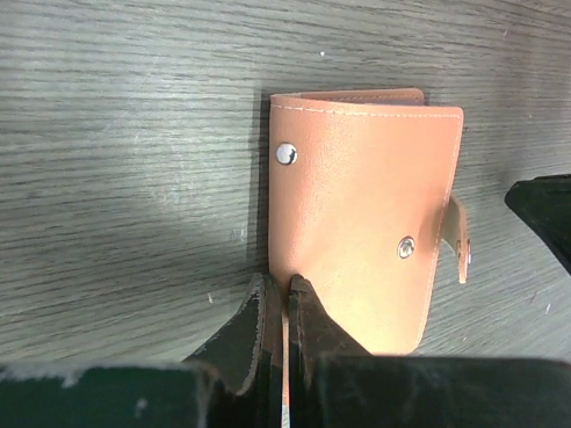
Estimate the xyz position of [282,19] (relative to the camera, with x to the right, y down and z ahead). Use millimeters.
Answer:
(-1, -57, 135)

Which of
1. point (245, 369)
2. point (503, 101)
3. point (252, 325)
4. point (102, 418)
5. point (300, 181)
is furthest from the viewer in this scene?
point (503, 101)

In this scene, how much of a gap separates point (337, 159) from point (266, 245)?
0.037 metres

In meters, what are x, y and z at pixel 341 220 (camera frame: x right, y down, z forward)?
(0.018, 0.002, 0.147)

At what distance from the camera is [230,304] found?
150 millimetres

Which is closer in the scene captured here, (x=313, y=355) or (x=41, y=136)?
(x=313, y=355)

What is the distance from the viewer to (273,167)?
0.140 metres

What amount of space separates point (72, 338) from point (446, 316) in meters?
0.185

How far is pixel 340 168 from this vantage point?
14.1 cm

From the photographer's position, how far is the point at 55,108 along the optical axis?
106 millimetres

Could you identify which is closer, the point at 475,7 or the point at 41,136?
the point at 41,136

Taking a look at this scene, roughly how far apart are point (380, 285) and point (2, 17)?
0.134 meters

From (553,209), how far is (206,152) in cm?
16.7

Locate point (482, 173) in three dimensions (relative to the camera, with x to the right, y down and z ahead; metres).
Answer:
(0.096, -0.020, 0.222)

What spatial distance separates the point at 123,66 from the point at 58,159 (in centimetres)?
2.7

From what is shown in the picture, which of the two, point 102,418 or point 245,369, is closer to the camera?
point 102,418

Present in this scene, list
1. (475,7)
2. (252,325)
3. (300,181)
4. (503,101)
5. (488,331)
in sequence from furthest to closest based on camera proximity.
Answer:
(488,331)
(503,101)
(475,7)
(300,181)
(252,325)

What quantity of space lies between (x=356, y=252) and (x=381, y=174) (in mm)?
27

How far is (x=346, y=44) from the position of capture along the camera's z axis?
5.97 inches

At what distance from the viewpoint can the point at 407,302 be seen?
0.580ft

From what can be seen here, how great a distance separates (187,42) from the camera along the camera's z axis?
0.394 ft

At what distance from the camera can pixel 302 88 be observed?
0.145 m

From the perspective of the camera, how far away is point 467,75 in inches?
7.65
